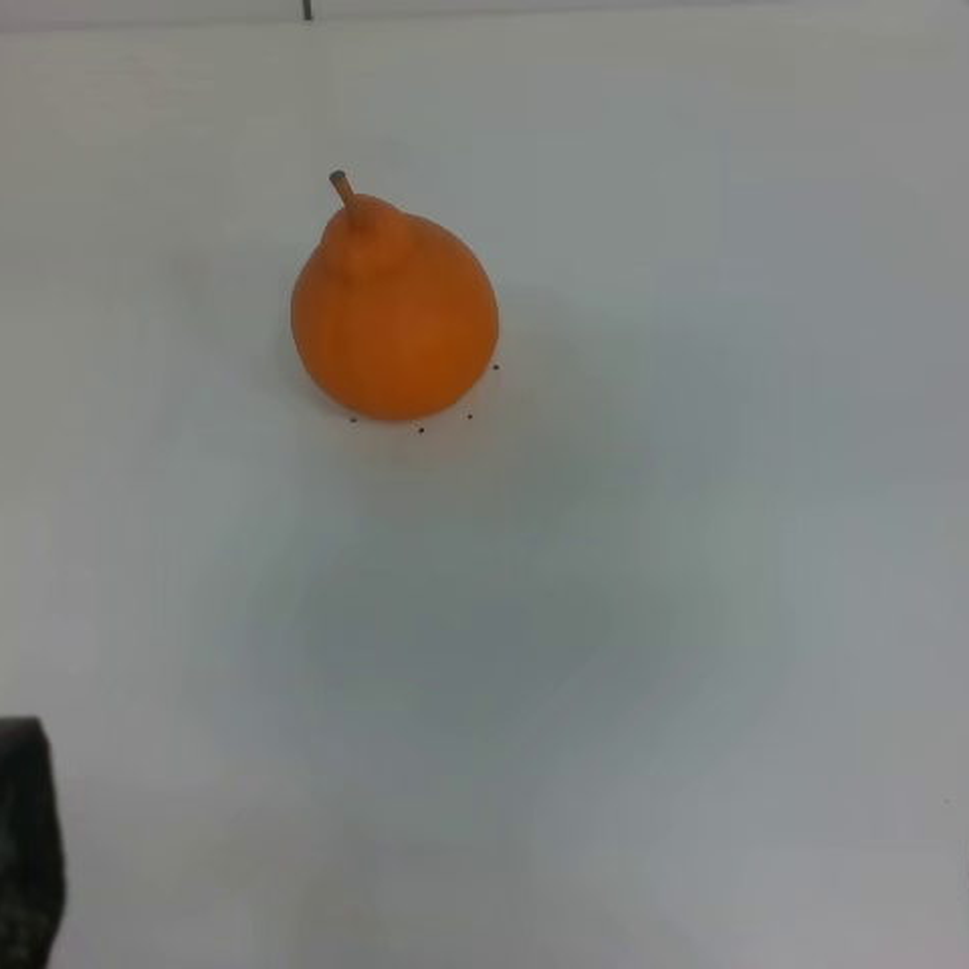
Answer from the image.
lateral correction for the orange at (396, 319) - Left
